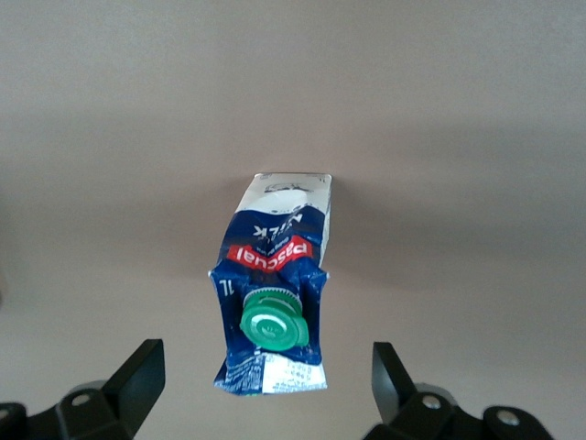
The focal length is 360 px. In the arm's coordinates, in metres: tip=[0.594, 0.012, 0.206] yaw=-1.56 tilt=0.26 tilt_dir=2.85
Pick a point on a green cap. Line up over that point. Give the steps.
Green cap: at (273, 323)
Going straight down, the gripper lands at: (274, 335)
Error right in the image ≈ -0.001 m
Error up in the image ≈ 0.008 m
Image right, in the arm's axes = (cos(yaw), sin(yaw)) = (cos(-1.56), sin(-1.56)) = (0.011, -1.000)
Image up, in the arm's axes = (-sin(yaw), cos(yaw)) = (1.000, 0.011)
Move = error right * image right + error up * image up = -0.001 * (0.011, -1.000) + 0.008 * (1.000, 0.011) = (0.008, 0.001) m
New position = tip + move = (0.594, 0.012) + (0.008, 0.001) = (0.602, 0.013) m
Length of the move = sqrt(0.008^2 + 0.001^2) = 0.008 m
Lined up before the move (within 0.02 m)? 0.008 < 0.02, so yes
